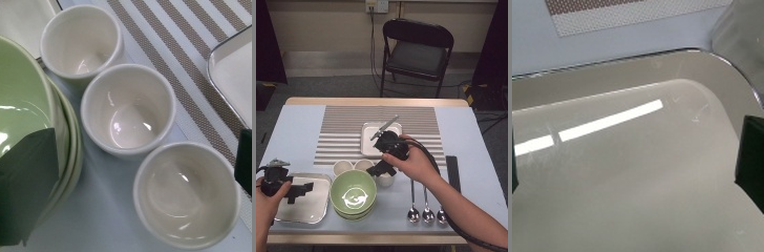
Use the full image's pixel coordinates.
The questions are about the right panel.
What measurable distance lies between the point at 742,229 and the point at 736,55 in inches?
3.54

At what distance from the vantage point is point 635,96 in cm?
15.6

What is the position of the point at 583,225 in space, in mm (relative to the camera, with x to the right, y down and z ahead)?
(-24, 44, 129)

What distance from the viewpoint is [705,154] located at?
0.160 m

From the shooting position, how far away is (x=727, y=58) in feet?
0.564

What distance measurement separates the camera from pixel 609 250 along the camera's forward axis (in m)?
0.130

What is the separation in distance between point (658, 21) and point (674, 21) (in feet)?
0.036

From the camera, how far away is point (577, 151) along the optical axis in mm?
138

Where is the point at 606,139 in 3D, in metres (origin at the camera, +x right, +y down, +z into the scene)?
(-0.016, 0.007, 0.145)

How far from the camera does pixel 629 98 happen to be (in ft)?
0.507

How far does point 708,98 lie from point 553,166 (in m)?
0.090

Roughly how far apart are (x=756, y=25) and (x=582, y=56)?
8.9 centimetres

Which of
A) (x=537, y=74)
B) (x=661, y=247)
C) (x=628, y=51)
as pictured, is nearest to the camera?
(x=537, y=74)

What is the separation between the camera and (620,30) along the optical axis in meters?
0.171

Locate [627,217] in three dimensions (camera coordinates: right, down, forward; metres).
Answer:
(-0.005, 0.041, 0.137)

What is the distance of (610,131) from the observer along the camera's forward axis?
0.147 meters

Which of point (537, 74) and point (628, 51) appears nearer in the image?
point (537, 74)

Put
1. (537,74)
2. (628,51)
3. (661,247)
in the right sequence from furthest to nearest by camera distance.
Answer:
(628,51) → (661,247) → (537,74)

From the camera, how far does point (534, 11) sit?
0.156m

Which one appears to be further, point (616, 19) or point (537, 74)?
point (616, 19)

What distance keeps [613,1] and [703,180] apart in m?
0.115
